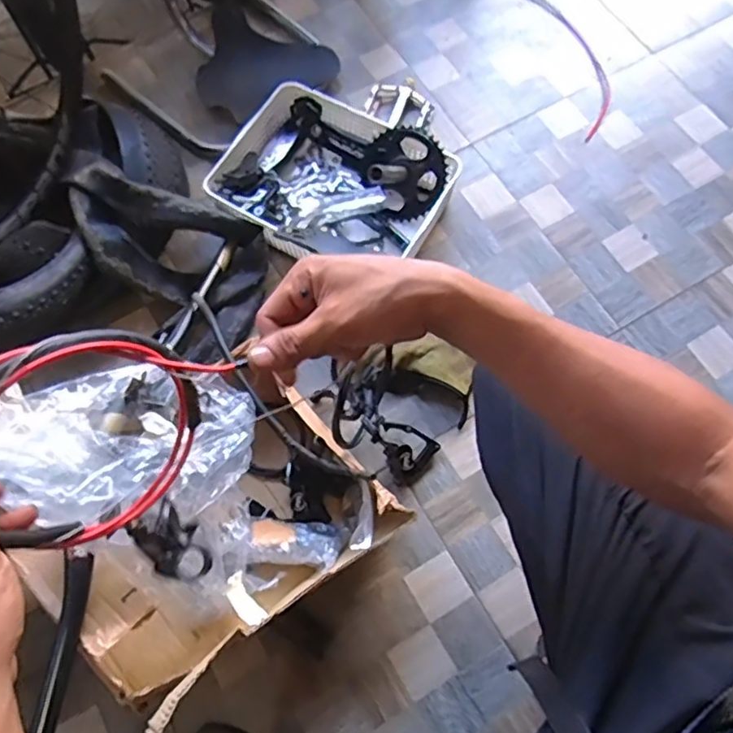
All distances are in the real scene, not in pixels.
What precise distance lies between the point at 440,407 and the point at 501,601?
269 mm

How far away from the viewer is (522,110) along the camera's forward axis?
1092 millimetres

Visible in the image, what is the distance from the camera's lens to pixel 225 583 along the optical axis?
0.685 m

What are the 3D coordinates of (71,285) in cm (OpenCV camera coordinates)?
(-39.5, -10.8, 82.6)

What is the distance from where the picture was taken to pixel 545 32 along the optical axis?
1.168 meters

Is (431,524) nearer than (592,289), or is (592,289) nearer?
(431,524)

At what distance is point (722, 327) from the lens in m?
0.937

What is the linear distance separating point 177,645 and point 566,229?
80.9cm

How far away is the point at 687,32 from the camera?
1150 mm

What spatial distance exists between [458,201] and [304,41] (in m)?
0.434

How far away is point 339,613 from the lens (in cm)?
78.8

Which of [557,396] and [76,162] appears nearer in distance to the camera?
[557,396]

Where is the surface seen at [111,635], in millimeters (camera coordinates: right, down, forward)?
(-252, 267, 610)

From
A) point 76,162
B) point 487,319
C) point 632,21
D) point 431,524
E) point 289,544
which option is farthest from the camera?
point 632,21

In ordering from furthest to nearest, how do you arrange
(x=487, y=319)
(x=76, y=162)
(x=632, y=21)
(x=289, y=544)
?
(x=632, y=21), (x=76, y=162), (x=289, y=544), (x=487, y=319)

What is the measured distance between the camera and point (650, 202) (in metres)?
1.015

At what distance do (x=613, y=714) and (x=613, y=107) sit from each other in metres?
0.982

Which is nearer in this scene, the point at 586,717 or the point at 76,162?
the point at 586,717

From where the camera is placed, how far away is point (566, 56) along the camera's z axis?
1.147 metres

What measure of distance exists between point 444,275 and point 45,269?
0.638 metres

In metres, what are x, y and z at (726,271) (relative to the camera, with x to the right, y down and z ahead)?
(0.556, -0.146, 0.965)

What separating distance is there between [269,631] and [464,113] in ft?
2.875

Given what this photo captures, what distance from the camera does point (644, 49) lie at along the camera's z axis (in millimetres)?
1129
